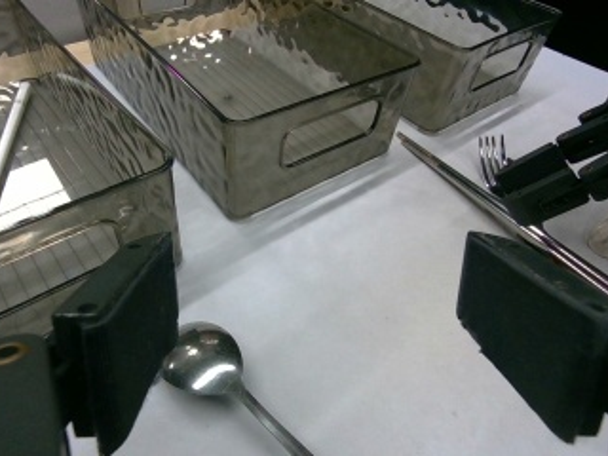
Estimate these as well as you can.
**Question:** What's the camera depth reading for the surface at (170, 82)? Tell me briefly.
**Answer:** Estimated at 24.9 centimeters.

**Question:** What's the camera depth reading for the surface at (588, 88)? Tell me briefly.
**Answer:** Estimated at 45.0 centimeters.

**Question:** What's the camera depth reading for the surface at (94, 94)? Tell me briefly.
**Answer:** Estimated at 23.6 centimeters.

